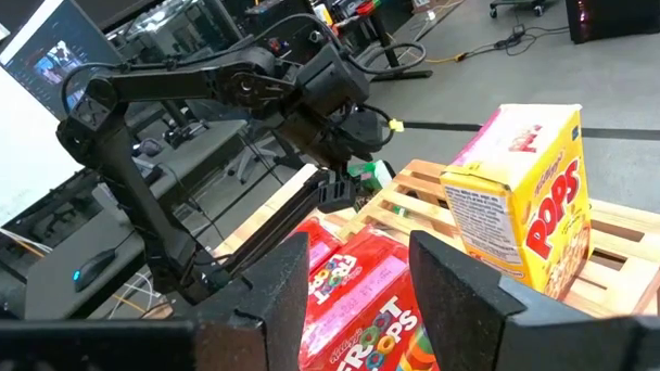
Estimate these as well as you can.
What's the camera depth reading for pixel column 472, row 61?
It's roughly 3.01 m from the lens.
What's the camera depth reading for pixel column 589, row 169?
It's roughly 1.55 m from the lens.
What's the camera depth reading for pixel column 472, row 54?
It's roughly 3.10 m from the lens.
